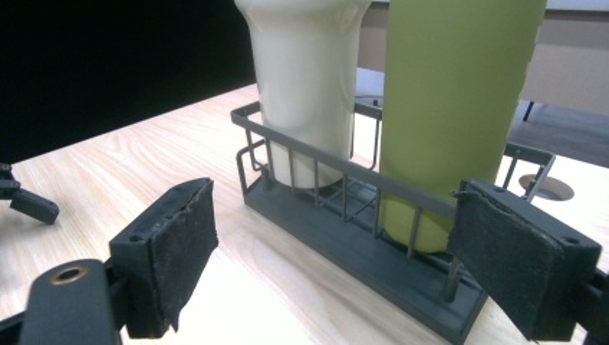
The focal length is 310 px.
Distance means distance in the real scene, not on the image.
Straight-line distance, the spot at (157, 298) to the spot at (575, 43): 167.5cm.
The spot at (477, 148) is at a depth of 15.5cm.
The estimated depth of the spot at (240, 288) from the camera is 24.6cm.
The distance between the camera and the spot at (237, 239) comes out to 29.1cm.
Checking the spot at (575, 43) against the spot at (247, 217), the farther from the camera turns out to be the spot at (575, 43).
